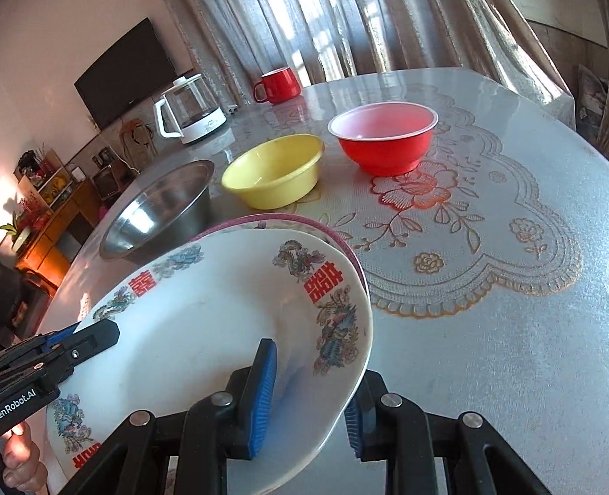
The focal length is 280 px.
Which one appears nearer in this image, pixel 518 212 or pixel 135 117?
pixel 518 212

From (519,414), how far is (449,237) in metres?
0.136

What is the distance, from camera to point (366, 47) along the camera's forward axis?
135.2 cm

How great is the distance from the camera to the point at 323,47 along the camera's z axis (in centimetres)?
137.2

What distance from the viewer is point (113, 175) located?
2.047 m

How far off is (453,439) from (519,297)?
129 millimetres

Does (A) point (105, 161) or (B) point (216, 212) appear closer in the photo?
(B) point (216, 212)

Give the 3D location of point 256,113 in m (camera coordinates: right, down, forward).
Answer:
(-0.121, -0.342, 0.632)

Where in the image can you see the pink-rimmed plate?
(267, 219)

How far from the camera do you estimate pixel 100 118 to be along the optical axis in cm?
176.1

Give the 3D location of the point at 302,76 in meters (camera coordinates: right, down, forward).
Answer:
(-0.017, -1.126, 1.549)

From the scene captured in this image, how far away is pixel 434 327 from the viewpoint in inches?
5.72

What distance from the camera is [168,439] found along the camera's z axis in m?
0.057

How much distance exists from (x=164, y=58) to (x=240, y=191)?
82.32 inches

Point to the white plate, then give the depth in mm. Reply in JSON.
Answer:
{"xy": [205, 328], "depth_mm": 163}

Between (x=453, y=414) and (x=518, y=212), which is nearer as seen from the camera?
(x=453, y=414)

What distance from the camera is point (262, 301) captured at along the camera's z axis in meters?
0.165

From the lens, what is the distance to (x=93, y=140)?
1929 mm

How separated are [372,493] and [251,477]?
73 mm
